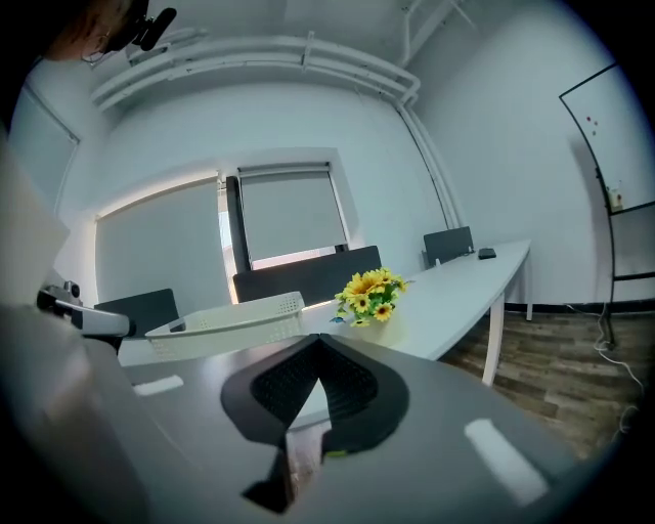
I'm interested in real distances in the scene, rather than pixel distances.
Give me the direct distance from the spot at column 465, row 306 to the spot at column 455, row 330.
Answer: 5.4 inches
Between the spot at column 406, row 124 and the spot at column 220, row 162, which is further from where the shot was taken?
Answer: the spot at column 406, row 124
What is the true 3D distance from the spot at column 331, row 227 to the spot at column 381, row 184?
Answer: 19.9 inches
